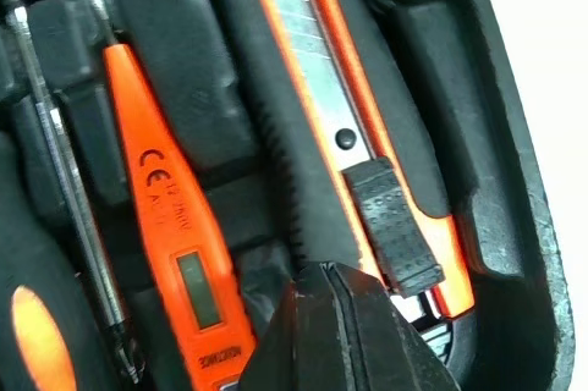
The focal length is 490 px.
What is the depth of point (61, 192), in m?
0.109
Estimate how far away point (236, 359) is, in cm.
10.1
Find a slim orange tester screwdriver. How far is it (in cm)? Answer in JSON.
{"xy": [175, 230], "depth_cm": 10.2}
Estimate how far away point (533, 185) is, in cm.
9.8
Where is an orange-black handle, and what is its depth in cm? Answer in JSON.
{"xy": [33, 328], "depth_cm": 10.4}
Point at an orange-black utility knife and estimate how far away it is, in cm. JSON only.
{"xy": [357, 119], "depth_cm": 10.5}
